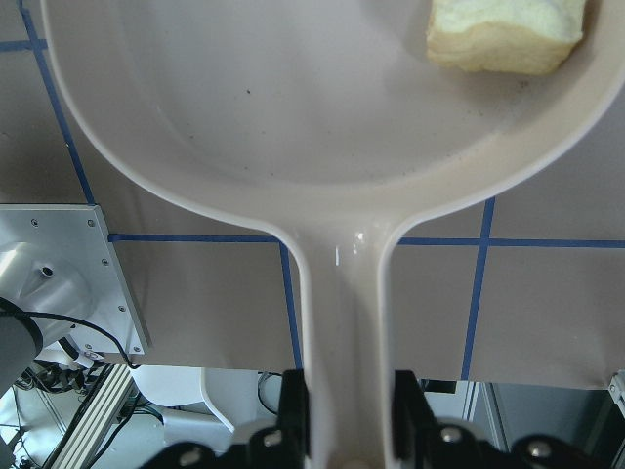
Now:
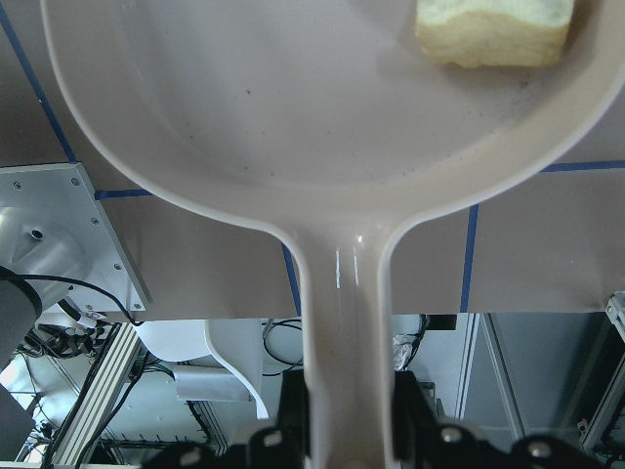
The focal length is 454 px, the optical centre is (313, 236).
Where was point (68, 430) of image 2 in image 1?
[51, 468]
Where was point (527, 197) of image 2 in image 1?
[531, 270]
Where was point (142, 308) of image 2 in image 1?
[141, 351]
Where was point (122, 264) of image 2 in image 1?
[126, 306]
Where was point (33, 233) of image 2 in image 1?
[44, 269]
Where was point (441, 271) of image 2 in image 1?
[443, 336]
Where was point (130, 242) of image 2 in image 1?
[137, 285]
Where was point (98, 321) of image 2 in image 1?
[95, 362]
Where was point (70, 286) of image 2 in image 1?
[73, 325]
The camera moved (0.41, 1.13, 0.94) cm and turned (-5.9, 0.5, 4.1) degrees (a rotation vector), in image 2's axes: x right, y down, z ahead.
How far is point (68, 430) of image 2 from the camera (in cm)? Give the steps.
Match in image 1: (51, 468)
Lens distortion: small
With the camera's turn undone = (51, 468) rotated by (5.9, -0.5, -4.1) degrees = (73, 430)
Disparity in x = 73 − 68 = 5 px, too small to triangulate
Depth ≈ 107.0 cm
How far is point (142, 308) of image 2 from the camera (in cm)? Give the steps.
Match in image 1: (141, 351)
Lens distortion: small
With the camera's turn undone = (141, 351) rotated by (5.9, -0.5, -4.1) degrees = (147, 314)
Disparity in y = 314 − 308 = 6 px, too small to triangulate
Depth ≈ 64.9 cm
